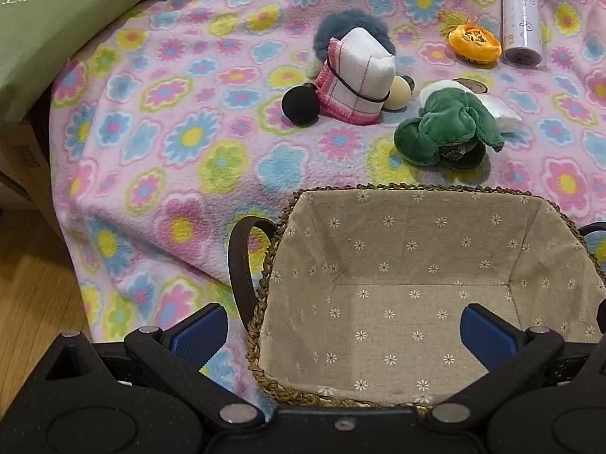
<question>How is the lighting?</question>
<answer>Fairly even indoor lighting</answer>
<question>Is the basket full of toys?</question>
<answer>No</answer>
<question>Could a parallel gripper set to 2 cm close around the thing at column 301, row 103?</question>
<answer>no</answer>
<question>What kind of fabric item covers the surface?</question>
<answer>Blanket</answer>
